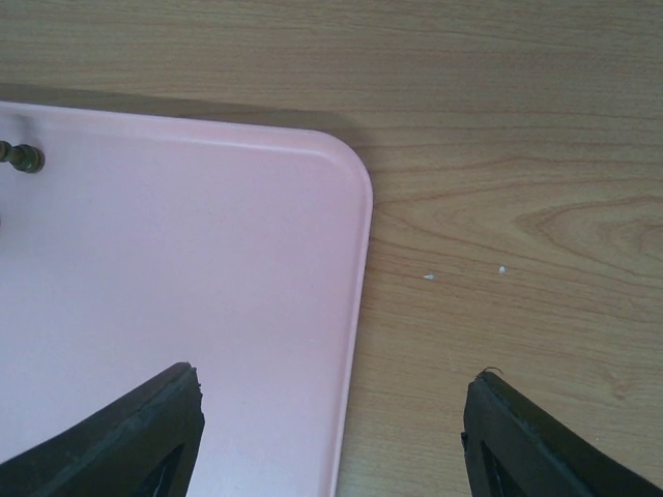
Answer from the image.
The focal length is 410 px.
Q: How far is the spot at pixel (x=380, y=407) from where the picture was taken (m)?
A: 0.202 meters.
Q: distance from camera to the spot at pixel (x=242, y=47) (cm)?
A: 21.8 centimeters.
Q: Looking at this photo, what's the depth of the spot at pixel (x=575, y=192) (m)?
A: 0.197 meters.
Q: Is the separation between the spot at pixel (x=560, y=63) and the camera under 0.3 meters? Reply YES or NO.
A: YES.
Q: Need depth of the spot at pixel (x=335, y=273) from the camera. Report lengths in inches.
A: 8.1 inches.
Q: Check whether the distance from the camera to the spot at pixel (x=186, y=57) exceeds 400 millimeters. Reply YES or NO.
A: NO.
